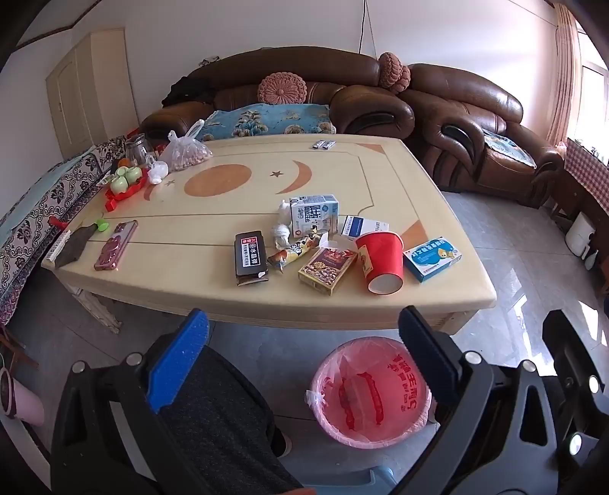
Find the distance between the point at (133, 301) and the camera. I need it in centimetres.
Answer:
38.7
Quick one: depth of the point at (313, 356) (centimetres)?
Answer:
71.9
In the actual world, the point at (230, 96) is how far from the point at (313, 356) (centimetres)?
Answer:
190.5
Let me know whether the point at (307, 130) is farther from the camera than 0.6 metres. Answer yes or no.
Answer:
Yes
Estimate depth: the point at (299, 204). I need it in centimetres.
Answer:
39.9
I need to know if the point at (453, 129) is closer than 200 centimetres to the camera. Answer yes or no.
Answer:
Yes
